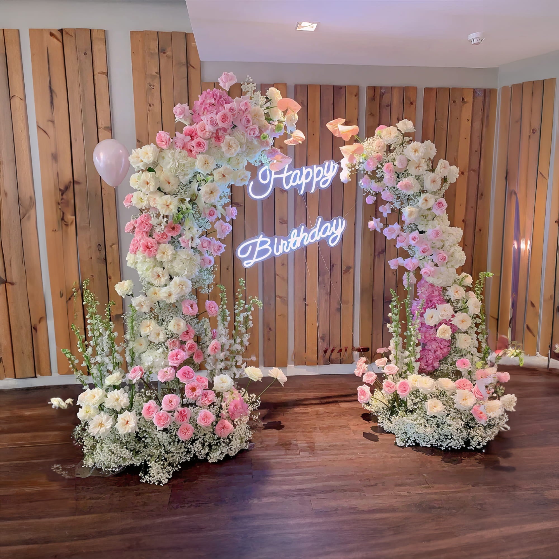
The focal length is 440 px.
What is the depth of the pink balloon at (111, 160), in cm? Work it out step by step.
Endpoints: (112, 138), (112, 186)
Physical size ≈ 38.5 cm
Size in the image = 186 - 138 = 48 px
Distance from the camera = focal length × physical size / size in the image = 440 × 38.5 / 48 = 352.9 cm
